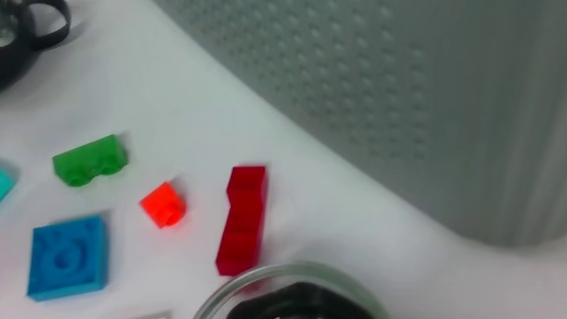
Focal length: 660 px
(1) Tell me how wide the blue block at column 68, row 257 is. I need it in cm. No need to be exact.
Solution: 3 centimetres.
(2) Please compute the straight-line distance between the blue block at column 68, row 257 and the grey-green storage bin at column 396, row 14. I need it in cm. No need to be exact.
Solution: 19 centimetres.
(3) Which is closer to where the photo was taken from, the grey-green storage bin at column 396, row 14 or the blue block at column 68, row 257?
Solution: The grey-green storage bin.
